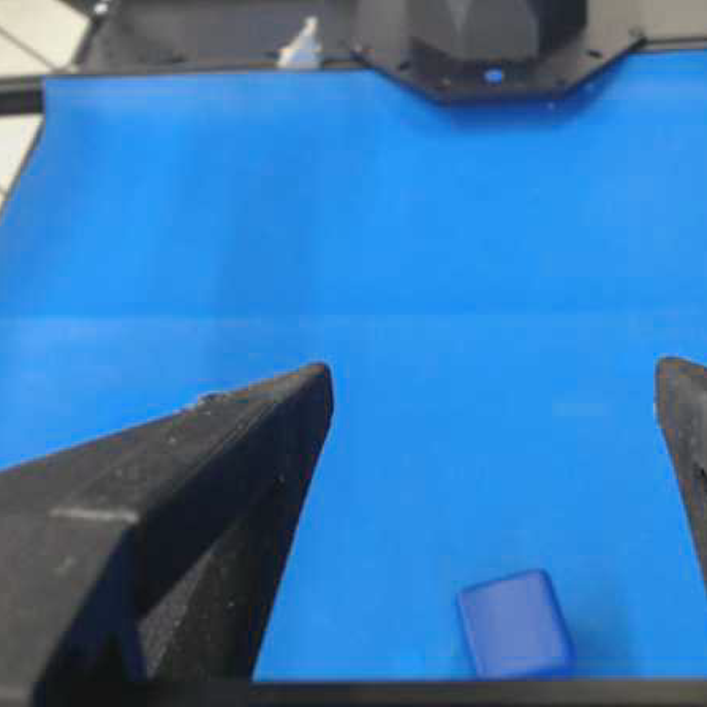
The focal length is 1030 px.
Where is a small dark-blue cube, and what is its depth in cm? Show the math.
Position in the image: (517, 631)
Edge pixels: (467, 643), (564, 619)
Apparent span = √((564 − 467)² + (643 − 619)²) = 100 px
Real span ≈ 3.8 cm
Distance = focal length × real span / apparent span = 1030 × 3.8 / 100 = 39.1 cm
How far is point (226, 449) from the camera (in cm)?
11.0
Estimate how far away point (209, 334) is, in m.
0.548
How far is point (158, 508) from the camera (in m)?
0.094
